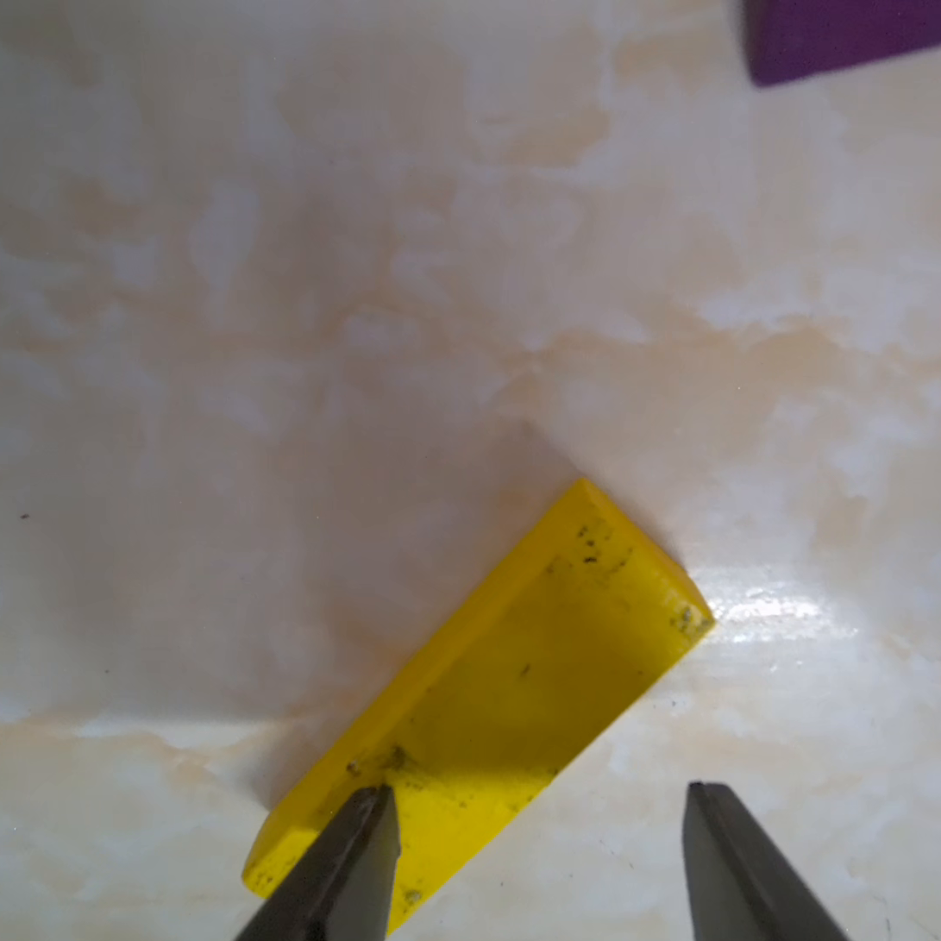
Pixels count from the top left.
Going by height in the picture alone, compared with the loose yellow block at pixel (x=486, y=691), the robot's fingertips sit lower.
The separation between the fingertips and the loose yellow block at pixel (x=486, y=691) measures 0.02 m.
